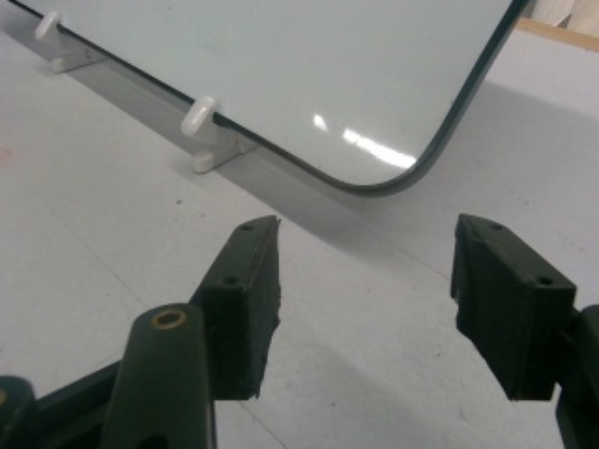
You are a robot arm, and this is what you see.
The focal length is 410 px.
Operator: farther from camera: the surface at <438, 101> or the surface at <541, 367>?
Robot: the surface at <438, 101>
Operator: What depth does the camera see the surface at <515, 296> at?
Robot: 7.1 cm
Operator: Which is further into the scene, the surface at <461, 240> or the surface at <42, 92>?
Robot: the surface at <42, 92>
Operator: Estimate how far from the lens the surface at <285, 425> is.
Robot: 13.4 cm
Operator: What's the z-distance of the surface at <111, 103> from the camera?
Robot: 27.6 cm
